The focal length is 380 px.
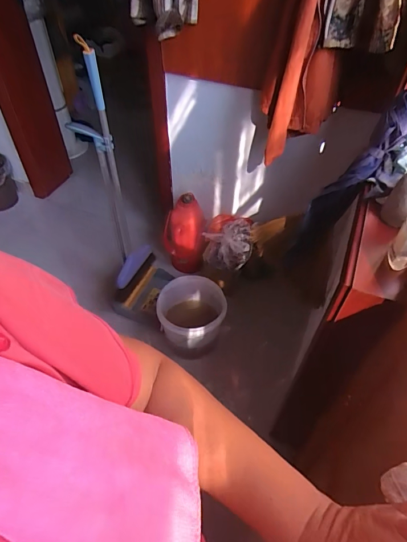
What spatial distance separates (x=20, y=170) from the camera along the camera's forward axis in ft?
6.457

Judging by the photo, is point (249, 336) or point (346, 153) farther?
point (249, 336)

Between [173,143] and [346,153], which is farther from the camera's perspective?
[173,143]

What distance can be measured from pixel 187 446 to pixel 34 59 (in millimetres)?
2071

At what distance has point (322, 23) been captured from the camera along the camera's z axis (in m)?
0.883

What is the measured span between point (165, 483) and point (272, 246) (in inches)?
42.18

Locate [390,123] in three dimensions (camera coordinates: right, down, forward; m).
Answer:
(0.371, -0.293, 0.747)

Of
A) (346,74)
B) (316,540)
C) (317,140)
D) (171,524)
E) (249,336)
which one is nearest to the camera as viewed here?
(171,524)

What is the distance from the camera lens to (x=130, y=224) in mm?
2057

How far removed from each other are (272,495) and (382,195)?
667 mm

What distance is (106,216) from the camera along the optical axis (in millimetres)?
2042

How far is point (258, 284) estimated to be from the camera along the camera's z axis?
1.619m

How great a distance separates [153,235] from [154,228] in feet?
0.137

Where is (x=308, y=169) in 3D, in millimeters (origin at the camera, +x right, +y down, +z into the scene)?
(374, -364, 1347)

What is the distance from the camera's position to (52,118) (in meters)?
1.966

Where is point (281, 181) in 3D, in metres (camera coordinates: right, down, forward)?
(0.302, -0.346, 1.453)

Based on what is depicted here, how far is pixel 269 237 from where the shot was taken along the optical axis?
1275mm

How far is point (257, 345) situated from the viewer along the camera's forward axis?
63.84 inches

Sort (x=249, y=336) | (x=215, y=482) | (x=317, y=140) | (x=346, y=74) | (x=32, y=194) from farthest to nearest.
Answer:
(x=32, y=194), (x=249, y=336), (x=317, y=140), (x=346, y=74), (x=215, y=482)

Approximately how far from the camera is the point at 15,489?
17.8 centimetres

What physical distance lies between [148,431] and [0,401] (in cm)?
12.0

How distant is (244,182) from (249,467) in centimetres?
127.8

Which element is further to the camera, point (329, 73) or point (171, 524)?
point (329, 73)
